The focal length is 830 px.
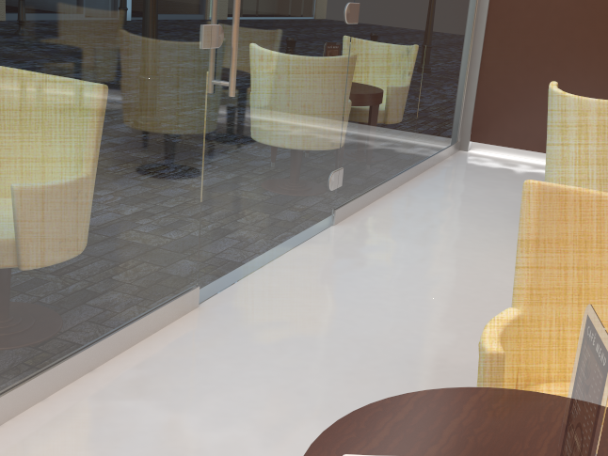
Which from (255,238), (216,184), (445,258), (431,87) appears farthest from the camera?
(431,87)

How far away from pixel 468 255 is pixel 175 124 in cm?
221

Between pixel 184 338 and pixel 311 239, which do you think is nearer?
pixel 184 338

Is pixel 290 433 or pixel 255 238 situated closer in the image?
pixel 290 433

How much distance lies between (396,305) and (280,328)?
669 millimetres

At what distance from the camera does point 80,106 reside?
2.80 meters

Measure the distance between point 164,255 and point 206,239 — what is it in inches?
13.4

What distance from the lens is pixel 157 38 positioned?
123 inches

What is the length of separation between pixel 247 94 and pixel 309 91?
72 centimetres

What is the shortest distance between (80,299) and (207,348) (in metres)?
0.61

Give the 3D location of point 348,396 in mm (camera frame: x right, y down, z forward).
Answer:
(167, 626, 3093)

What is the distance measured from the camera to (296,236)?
4746mm

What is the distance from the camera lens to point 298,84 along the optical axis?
4.37 m

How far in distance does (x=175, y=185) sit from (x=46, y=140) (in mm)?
820

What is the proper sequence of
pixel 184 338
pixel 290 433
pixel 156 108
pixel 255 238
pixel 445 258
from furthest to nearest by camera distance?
pixel 445 258, pixel 255 238, pixel 184 338, pixel 156 108, pixel 290 433

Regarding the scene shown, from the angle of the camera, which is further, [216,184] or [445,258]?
[445,258]

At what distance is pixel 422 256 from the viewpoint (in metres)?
4.80

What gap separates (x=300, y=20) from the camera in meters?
4.24

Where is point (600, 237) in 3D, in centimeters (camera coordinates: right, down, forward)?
(80, 3, 223)

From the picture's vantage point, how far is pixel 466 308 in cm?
405

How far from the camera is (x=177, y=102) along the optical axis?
333cm

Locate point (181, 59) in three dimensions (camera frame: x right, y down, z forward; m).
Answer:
(-0.48, -0.66, 3.30)

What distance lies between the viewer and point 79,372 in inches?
121
